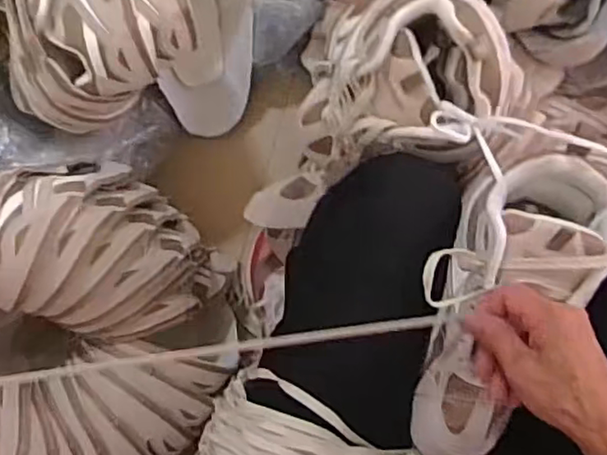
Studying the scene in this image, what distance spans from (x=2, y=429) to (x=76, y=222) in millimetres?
218

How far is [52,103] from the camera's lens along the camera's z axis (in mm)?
707

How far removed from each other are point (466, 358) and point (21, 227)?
1.396 feet

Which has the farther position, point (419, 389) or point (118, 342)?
point (118, 342)

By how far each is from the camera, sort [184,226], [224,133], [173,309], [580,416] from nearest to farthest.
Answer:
[580,416] → [173,309] → [184,226] → [224,133]

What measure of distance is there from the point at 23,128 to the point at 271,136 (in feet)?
1.116

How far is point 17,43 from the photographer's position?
2.295 feet

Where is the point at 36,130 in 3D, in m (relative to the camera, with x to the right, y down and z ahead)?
(-0.338, -0.122, 0.786)

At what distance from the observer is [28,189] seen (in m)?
0.619

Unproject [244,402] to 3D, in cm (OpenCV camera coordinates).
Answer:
(-5.0, 14.8, 52.0)

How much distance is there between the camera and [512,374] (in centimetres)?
41.5

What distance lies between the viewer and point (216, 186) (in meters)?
0.925

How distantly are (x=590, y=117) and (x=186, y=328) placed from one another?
59.1 cm

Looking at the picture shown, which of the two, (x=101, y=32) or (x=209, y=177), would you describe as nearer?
(x=101, y=32)

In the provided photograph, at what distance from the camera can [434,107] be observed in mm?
508

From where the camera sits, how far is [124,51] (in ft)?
2.171

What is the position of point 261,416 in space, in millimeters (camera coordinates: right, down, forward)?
(-35, 156, 506)

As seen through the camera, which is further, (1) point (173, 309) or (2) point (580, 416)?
(1) point (173, 309)

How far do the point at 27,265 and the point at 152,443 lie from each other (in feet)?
0.800

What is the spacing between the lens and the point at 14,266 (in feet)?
1.967

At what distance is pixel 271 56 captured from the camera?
33.99 inches

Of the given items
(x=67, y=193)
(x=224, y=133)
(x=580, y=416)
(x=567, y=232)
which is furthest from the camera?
(x=224, y=133)

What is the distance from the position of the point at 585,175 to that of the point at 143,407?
0.497m
